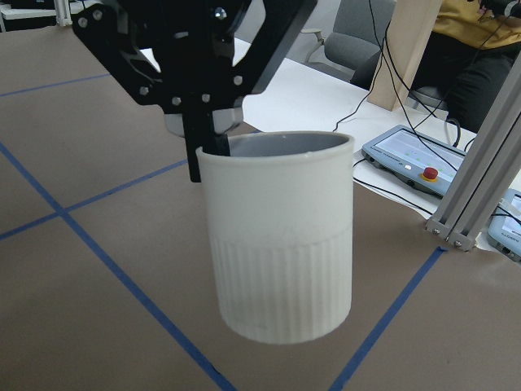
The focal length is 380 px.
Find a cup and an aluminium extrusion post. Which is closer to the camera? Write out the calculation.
Cup: at (279, 195), depth: about 19.5 cm
Aluminium extrusion post: at (489, 169), depth: about 47.4 cm
Comparison: 19.5 < 47.4
Answer: cup
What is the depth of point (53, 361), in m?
0.350
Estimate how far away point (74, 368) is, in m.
0.348
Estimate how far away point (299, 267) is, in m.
0.208
